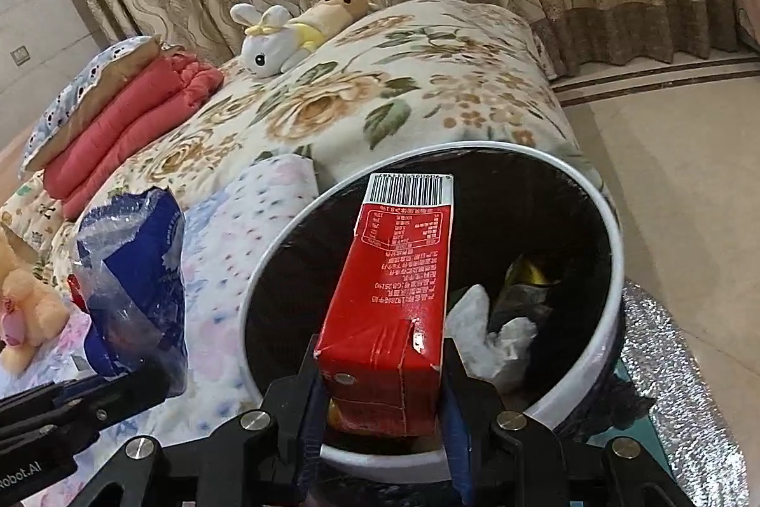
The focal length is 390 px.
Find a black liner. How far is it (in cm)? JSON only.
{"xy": [578, 276], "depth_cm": 19.2}
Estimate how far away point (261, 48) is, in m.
0.739
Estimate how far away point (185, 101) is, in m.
0.864
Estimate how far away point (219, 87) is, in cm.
112.2
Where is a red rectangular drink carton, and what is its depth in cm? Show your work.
Location: (396, 306)
Endpoints: (331, 300), (445, 309)
Size in pixels = √((445 − 331)² + (309 − 300)²) = 114 px
Actual size ≈ 3.0 cm
Distance = focal length × actual size ÷ size in pixels = 390 × 3.0 ÷ 114 = 10.3 cm
